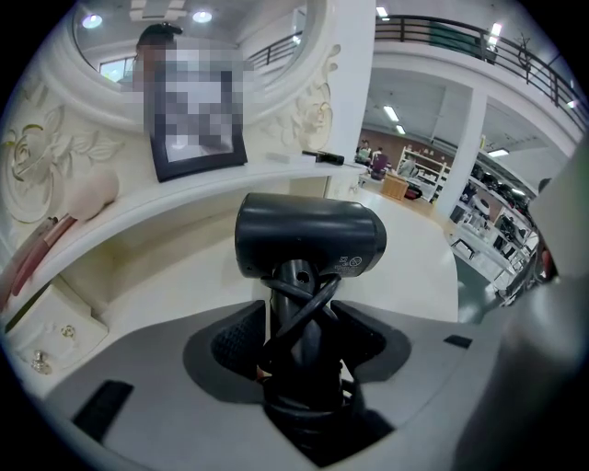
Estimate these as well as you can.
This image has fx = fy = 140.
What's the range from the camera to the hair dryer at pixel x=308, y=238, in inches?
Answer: 4.1 inches
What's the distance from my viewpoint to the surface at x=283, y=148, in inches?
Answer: 10.7 inches
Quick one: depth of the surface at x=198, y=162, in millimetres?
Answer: 129 millimetres
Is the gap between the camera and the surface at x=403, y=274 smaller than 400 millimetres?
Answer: Yep
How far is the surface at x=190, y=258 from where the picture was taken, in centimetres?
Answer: 15.1 centimetres
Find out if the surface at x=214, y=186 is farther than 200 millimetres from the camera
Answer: Nope
